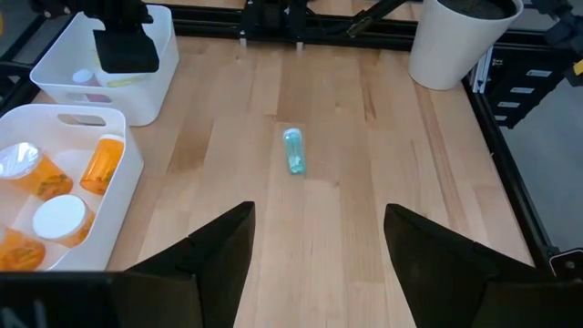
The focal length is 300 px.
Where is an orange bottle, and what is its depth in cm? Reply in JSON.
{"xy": [29, 169], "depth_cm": 31.5}
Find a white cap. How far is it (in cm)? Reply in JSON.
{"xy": [59, 215], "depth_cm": 28.6}
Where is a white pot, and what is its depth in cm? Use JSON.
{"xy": [456, 36], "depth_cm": 42.7}
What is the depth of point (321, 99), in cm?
48.9
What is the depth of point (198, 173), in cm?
40.0
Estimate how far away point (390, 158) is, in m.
0.431
